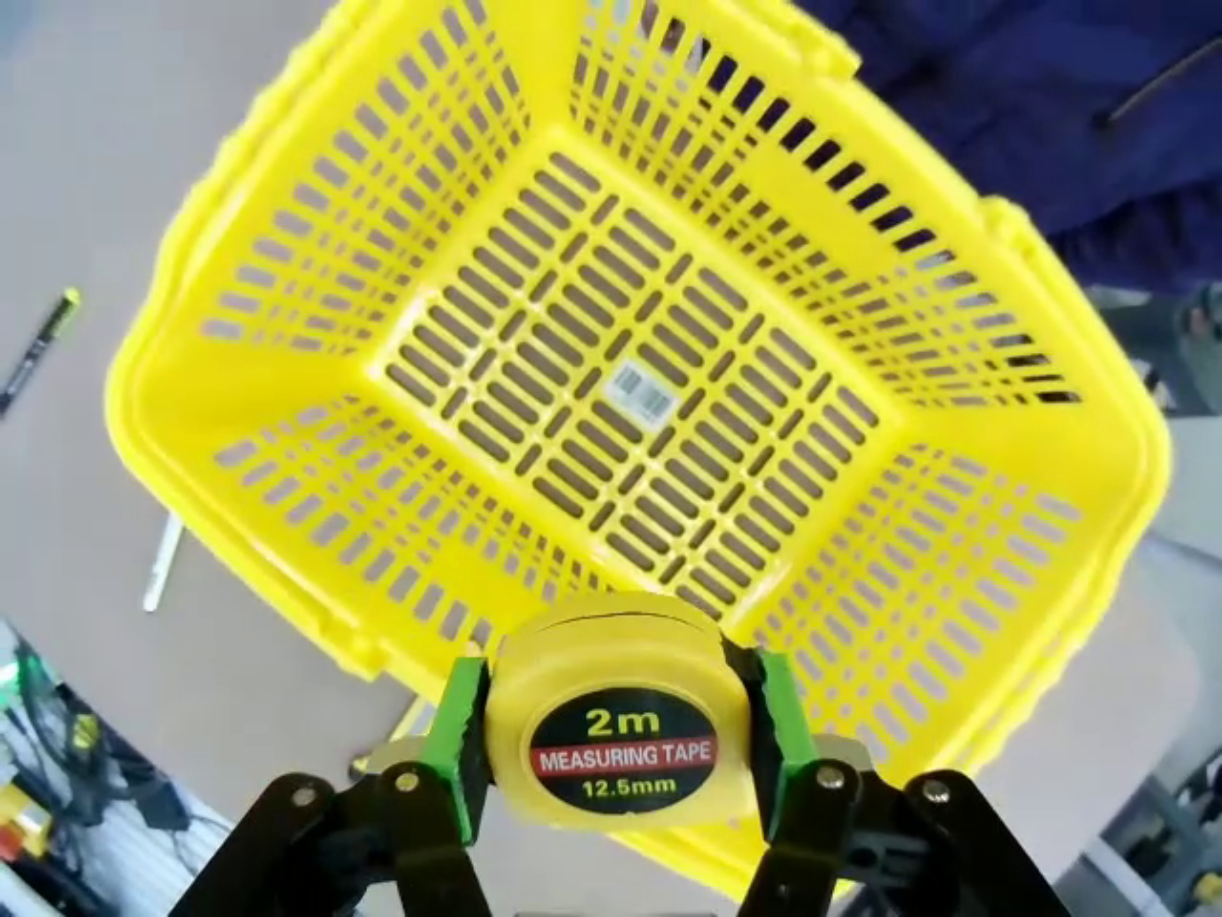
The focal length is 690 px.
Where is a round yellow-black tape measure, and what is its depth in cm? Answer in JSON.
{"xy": [617, 721], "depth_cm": 12.2}
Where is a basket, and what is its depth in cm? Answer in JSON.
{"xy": [558, 297], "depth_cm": 37.7}
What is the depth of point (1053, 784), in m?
0.47
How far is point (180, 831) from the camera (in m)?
0.59
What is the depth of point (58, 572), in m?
0.40
